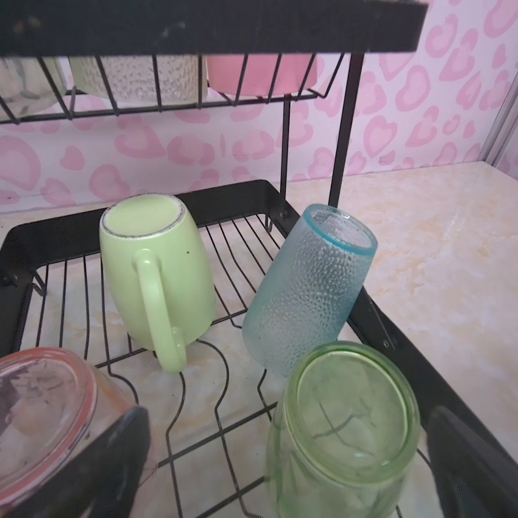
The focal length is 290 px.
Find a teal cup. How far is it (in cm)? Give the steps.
Pixel: (307, 287)
Opposite edges: (267, 369), (349, 215)
Span in pixels = sqrt((349 - 267)^2 + (369 - 215)^2) = 174 px
True span ≈ 13.0 cm
Distance from the camera = focal length * true span / span in pixels = 290 * 13.0 / 174 = 21.7 cm
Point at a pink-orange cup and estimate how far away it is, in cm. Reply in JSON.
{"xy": [2, 431], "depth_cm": 12.6}
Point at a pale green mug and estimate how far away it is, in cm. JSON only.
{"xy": [159, 269], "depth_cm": 19.9}
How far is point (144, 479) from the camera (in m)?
0.188
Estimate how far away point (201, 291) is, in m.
0.238
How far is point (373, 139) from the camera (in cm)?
57.2
